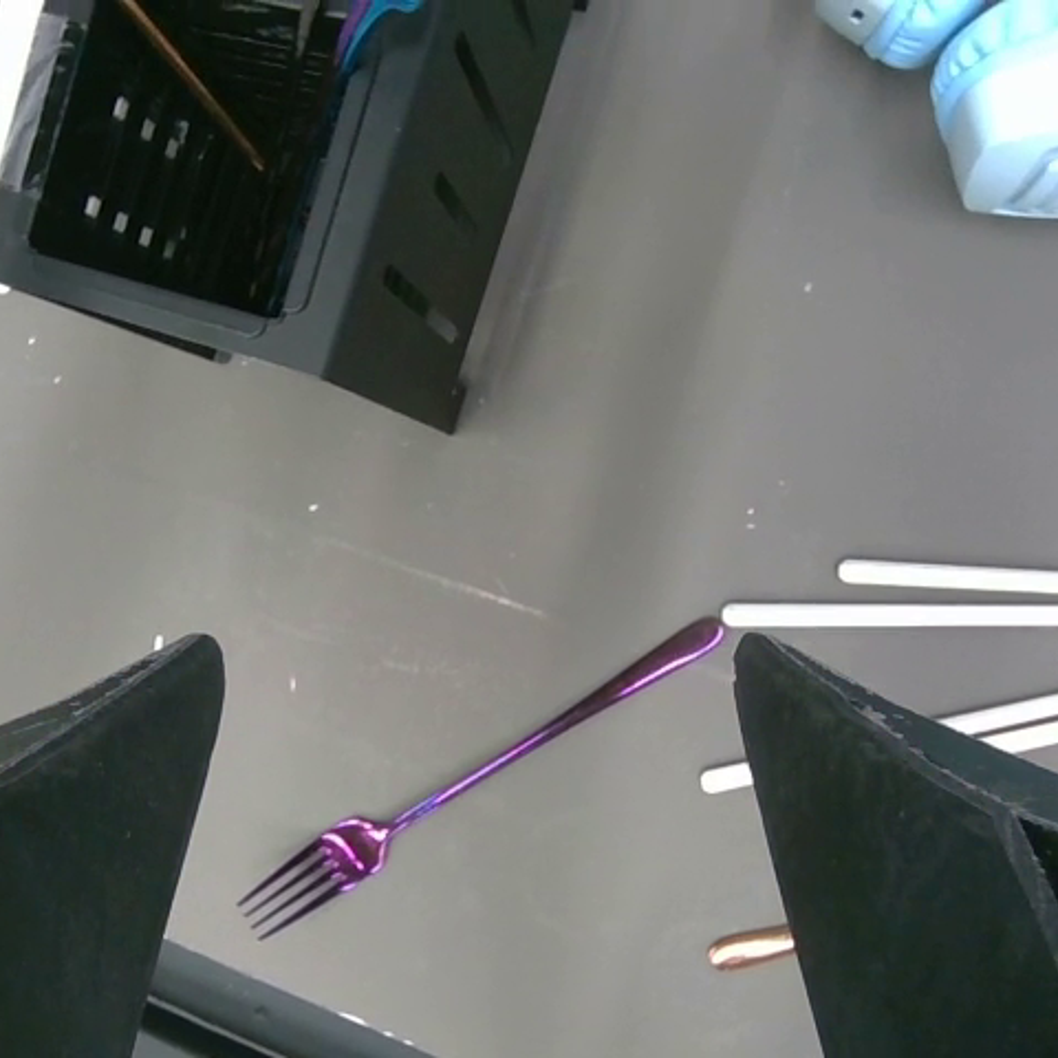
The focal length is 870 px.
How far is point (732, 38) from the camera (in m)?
0.317
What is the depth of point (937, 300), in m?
0.304
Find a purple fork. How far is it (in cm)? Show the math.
Pixel: (344, 858)
Edges: (250, 916), (715, 617)
Size in the image = √((715 − 250)² + (916 − 617)²) = 553 px
Real size ≈ 22.5 cm
Depth = focal length × real size / size in the image = 870 × 22.5 / 553 = 35.4 cm
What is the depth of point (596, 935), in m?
0.328
